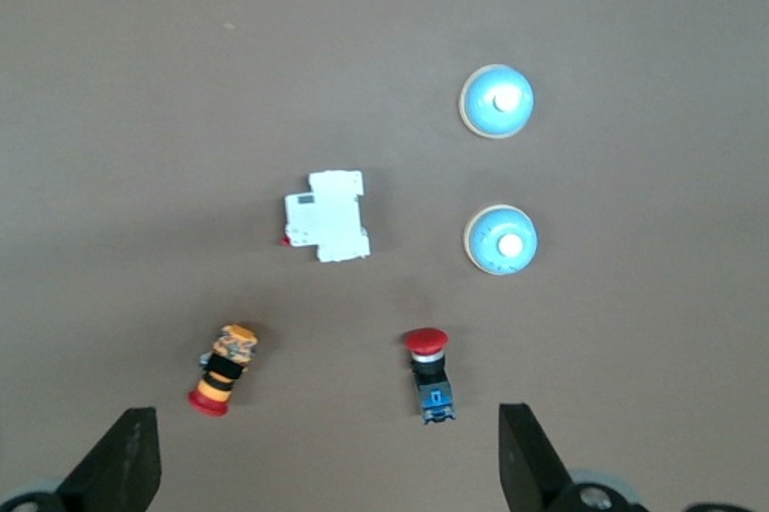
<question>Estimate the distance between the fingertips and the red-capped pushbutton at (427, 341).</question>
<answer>0.362 m.</answer>
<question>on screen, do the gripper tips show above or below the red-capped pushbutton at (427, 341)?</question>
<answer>Below.</answer>
